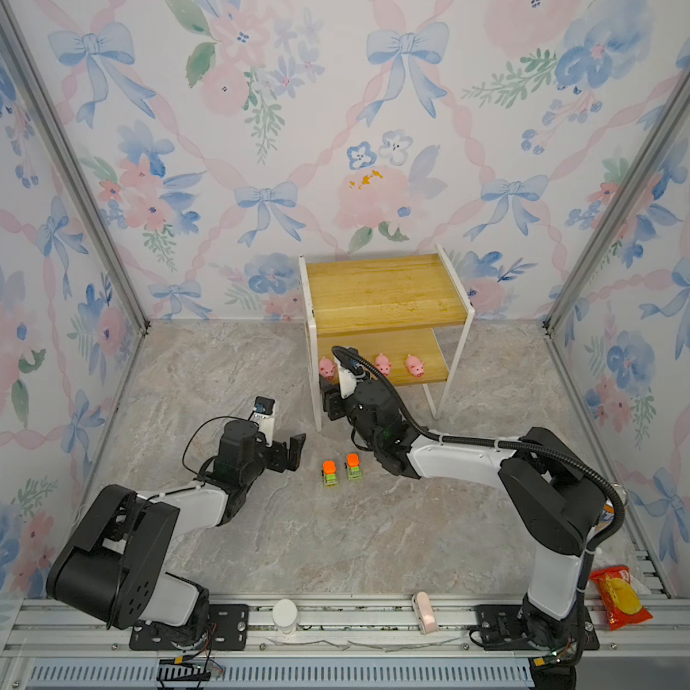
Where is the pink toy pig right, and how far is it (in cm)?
(414, 365), 89.4 cm
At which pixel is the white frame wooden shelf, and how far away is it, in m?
(413, 313), 0.782 m
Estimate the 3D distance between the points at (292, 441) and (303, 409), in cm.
21.7
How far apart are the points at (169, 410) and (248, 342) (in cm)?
27.5
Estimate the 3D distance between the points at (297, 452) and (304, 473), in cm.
12.7
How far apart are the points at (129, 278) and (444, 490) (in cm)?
94.9
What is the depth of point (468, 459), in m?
0.581
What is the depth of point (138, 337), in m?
1.263
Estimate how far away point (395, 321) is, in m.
0.773
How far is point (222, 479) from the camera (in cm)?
73.1
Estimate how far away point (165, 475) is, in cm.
93.9
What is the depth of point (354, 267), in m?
0.861
